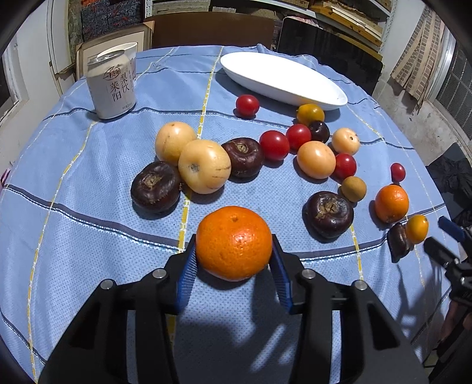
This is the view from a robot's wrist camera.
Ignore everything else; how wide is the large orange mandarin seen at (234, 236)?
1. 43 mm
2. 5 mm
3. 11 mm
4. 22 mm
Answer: 1. 43 mm
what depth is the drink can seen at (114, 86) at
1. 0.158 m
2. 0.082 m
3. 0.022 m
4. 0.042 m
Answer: 1. 0.158 m
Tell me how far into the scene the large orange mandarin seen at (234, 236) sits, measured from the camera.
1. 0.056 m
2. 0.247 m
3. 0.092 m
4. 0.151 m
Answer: 3. 0.092 m
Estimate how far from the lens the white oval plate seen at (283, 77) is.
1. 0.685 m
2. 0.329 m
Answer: 2. 0.329 m
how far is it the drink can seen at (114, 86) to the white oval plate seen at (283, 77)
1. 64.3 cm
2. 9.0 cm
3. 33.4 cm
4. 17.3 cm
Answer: 3. 33.4 cm
